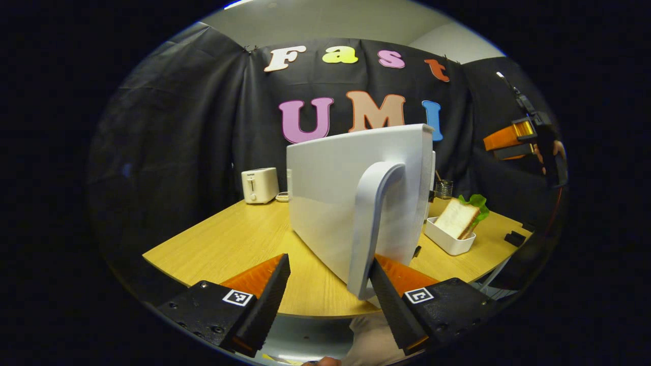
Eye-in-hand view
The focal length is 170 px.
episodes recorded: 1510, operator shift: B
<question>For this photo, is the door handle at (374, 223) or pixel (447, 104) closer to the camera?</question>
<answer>the door handle at (374, 223)</answer>
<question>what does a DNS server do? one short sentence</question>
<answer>It translates domain names into IP addresses.</answer>
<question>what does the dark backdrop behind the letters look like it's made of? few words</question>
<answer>Black fabric</answer>
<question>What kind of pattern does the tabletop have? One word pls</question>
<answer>Woodgrain</answer>
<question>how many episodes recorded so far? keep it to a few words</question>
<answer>1510 episodes</answer>
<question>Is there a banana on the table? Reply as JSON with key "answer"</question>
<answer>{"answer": "no"}</answer>
